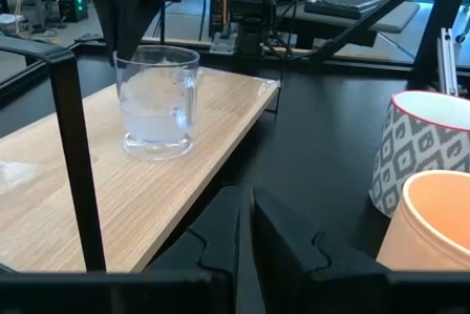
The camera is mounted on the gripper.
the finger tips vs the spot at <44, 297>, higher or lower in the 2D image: Higher.
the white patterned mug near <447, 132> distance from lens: 9.8 inches.
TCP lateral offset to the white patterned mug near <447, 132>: Right by 6.4 inches.
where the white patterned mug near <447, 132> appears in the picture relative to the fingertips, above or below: Above.
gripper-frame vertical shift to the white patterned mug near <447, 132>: Down by 0.8 inches.
